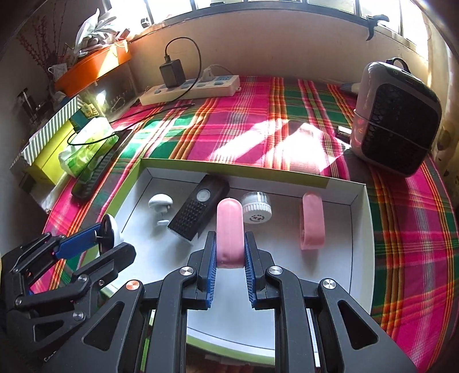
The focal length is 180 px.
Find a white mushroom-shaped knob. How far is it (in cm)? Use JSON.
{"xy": [161, 204], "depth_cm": 16.2}
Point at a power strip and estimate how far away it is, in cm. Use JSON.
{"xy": [190, 89], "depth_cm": 32.6}
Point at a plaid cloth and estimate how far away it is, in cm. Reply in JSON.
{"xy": [247, 120], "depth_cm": 25.4}
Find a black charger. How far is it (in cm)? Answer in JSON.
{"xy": [171, 73], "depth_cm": 32.0}
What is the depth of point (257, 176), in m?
0.157
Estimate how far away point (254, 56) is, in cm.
34.7
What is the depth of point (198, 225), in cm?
14.3
